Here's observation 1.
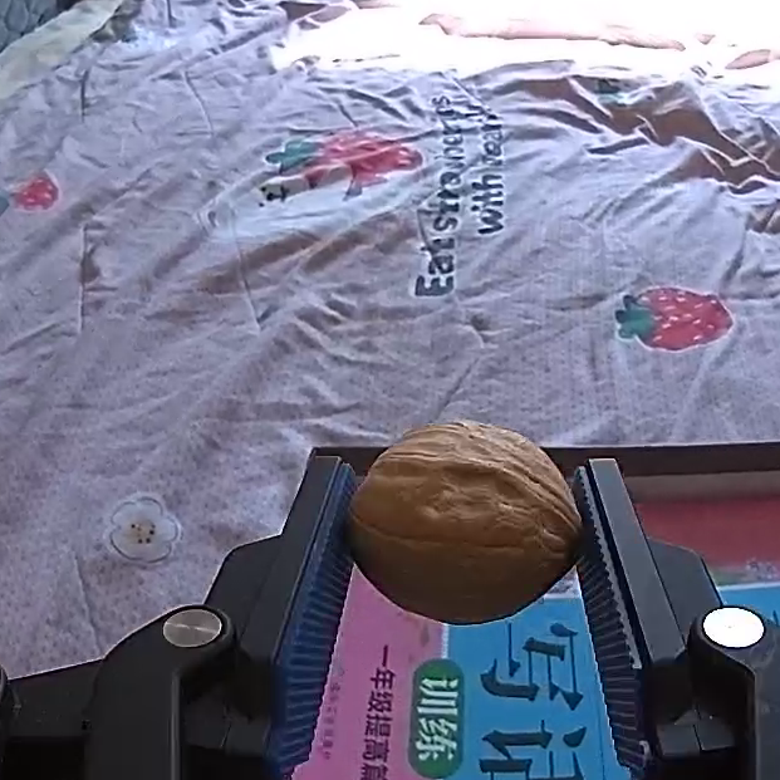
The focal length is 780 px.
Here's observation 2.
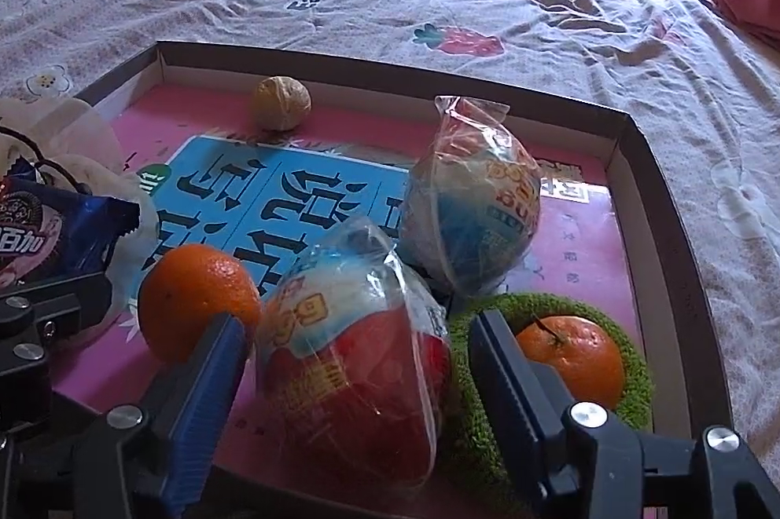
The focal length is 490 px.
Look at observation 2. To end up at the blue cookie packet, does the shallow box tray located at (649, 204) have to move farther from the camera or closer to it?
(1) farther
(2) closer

2

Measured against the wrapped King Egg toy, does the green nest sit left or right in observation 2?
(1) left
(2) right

2

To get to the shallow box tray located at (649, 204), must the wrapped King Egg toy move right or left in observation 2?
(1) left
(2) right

2

